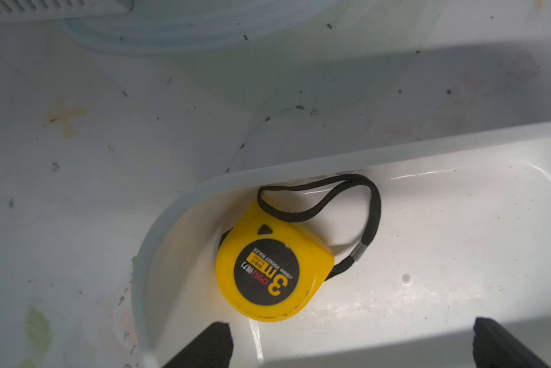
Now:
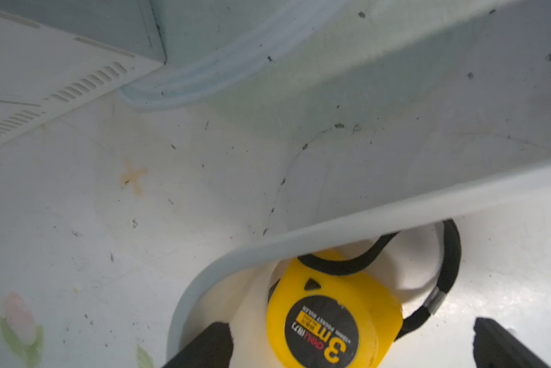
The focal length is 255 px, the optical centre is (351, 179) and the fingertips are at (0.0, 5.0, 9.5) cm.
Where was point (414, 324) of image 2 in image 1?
[341, 268]
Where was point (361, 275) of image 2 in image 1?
[305, 228]
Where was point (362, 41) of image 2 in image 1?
[327, 45]
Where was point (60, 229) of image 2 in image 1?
out of view
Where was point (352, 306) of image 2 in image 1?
[297, 248]
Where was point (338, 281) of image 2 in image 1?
[287, 228]
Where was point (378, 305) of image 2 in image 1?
[317, 250]
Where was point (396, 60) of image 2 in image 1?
[350, 67]
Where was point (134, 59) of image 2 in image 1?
out of view
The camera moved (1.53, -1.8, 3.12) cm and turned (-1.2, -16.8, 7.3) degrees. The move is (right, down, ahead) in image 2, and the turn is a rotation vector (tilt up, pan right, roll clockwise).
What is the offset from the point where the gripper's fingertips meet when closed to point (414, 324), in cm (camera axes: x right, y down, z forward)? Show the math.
Match in image 1: (341, 268)
Lens distortion: small
With the camera's turn undone = (341, 268) rotated by (1.2, 16.8, -7.3) degrees = (428, 261)
Disparity in y = 261 − 324 = -63 px
Pixels from centre = 261 − 179 = 82 px
Depth = (focal length × move down − pixels from centre × move ahead) / disparity = (255 × (-1.8) − 82 × 3.12) / (-63) = (-459 − 255.84) / (-63) = -714.84 / (-63) = 11.3 cm
Right of the camera ≈ 2.8 cm
Down from the camera ≈ 6.0 cm
From the fingertips = (right, down, depth) − fingertips = (2.8, 6.0, 11.3) − (0.0, 5.0, 9.5) = (2.8, 1.0, 1.8) cm
Would the fingertips close on that exact spot? maybe
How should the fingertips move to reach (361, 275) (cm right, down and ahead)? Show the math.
Match in image 1: (305, 228)
Lens distortion: small
With the camera's turn undone = (305, 228) rotated by (1.2, 16.8, -7.3) degrees = (386, 223)
Disparity in y = 223 − 275 = -52 px
Pixels from centre = 223 − 179 = 44 px
Depth = (focal length × move down − pixels from centre × move ahead) / disparity = (255 × (-1.8) − 44 × 3.12) / (-52) = (-459 − 137.28) / (-52) = -596.28 / (-52) = 11.5 cm
Right of the camera ≈ 0.5 cm
Down from the camera ≈ 4.0 cm
From the fingertips = (right, down, depth) − fingertips = (0.5, 4.0, 11.5) − (0.0, 5.0, 9.5) = (0.5, -1.0, 2.0) cm
Would the fingertips close on that exact spot? no
